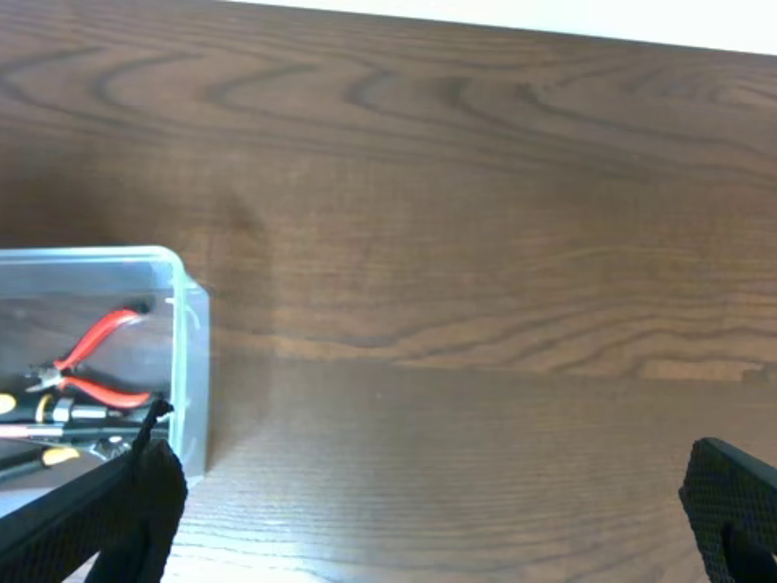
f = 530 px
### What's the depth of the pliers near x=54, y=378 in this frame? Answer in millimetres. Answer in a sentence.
The photo places the pliers near x=54, y=378 at a depth of 418mm.

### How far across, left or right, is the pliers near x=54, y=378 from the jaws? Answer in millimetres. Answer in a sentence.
Laterally, the pliers near x=54, y=378 lie away from the gripper tips by 303mm left.

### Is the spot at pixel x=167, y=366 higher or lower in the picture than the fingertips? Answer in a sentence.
The spot at pixel x=167, y=366 is higher in the picture.

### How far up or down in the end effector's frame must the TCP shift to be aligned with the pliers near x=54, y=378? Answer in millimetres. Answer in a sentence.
The TCP, moving up or down in gripper coordinates to center on the pliers near x=54, y=378, needs to go 168mm down.

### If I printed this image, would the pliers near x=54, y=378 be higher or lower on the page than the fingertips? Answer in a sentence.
The pliers near x=54, y=378 is higher in the image.

